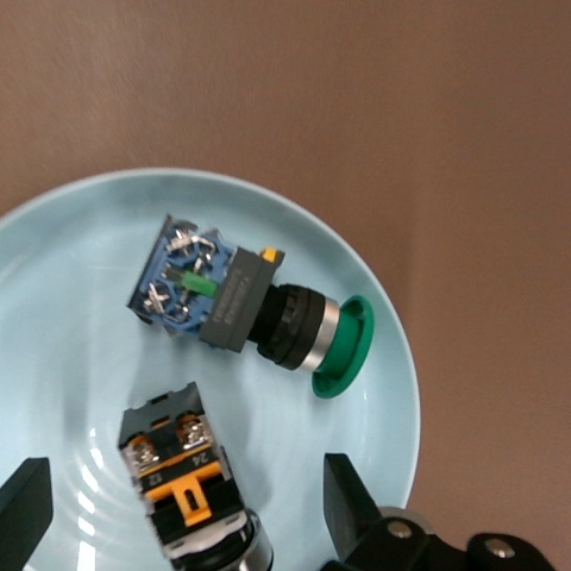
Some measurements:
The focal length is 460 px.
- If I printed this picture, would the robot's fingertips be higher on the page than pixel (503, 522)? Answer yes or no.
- Yes
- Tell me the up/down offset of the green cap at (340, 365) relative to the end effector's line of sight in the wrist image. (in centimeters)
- 3.8 centimetres up
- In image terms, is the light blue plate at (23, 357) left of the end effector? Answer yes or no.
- Yes
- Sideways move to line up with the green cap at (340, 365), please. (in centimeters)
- 5.1 centimetres right
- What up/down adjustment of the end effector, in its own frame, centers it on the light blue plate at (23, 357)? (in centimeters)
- 3.8 centimetres up
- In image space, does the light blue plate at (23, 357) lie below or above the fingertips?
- Above
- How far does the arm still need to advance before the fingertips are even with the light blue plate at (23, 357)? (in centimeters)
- 0.5 centimetres
